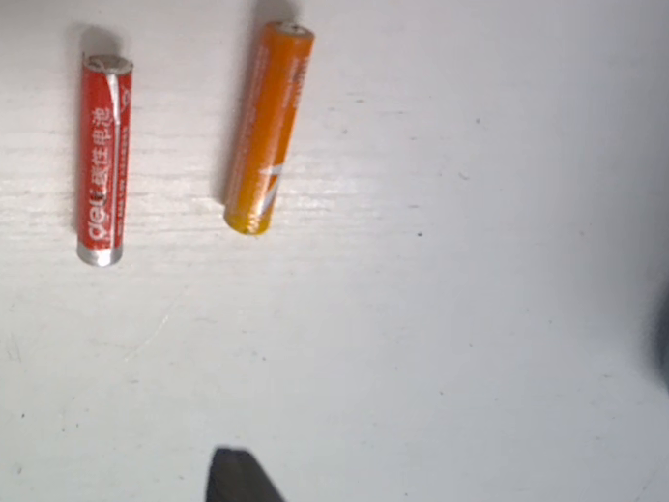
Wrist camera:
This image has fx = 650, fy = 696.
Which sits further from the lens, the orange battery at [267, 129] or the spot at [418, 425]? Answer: The spot at [418, 425] is farther.
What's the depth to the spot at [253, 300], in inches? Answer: 6.7 in, roughly.
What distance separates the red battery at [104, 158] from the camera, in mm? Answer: 122 mm or so.
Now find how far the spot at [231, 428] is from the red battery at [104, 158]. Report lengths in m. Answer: 0.093 m
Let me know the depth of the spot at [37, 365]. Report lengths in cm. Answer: That's 15.3 cm.
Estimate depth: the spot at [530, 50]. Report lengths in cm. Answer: I'd say 16.4 cm.
